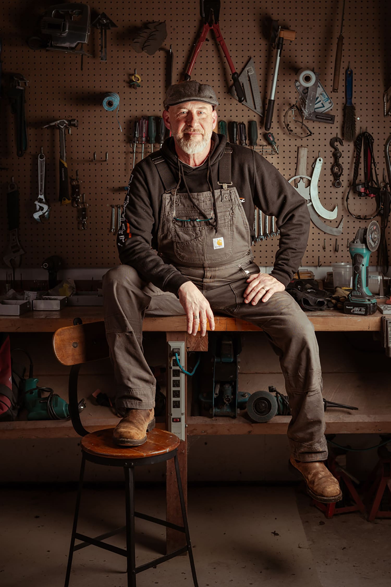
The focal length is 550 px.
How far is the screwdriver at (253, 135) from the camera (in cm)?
290.2
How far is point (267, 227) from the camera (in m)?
2.943
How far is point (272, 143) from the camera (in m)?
2.920
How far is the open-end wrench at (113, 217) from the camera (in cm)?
298.6
